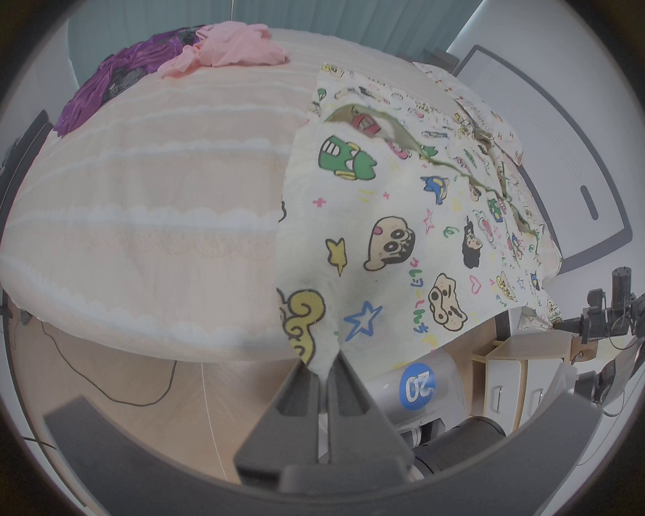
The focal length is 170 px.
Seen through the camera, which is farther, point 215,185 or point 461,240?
point 461,240

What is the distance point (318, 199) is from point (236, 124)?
0.415 feet

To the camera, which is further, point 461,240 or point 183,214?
point 461,240

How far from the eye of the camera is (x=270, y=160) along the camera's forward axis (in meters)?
0.13

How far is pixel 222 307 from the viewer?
0.09 meters

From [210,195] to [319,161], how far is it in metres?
0.09

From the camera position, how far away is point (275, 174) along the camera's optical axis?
0.13m

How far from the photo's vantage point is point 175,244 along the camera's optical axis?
0.307ft

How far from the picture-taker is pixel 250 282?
101 mm

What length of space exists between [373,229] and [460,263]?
0.11 metres

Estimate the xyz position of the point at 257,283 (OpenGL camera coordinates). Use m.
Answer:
(-0.039, -0.015, -0.102)

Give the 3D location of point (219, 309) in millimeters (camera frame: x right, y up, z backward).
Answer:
(-61, -31, -93)

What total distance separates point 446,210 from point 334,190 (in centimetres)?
12.9

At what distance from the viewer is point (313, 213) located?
4.63 inches

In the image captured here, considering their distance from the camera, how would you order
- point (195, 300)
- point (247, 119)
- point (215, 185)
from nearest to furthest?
point (195, 300), point (215, 185), point (247, 119)

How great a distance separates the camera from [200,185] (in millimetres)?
109

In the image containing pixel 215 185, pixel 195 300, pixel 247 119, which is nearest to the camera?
pixel 195 300

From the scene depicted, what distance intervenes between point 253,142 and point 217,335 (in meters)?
0.16

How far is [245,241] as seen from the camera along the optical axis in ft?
0.35

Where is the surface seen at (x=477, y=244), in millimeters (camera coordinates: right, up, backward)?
(181, 16, -159)

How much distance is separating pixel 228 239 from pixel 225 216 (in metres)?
0.02

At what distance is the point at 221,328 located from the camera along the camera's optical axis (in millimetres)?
92

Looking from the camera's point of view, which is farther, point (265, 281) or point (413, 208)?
point (413, 208)
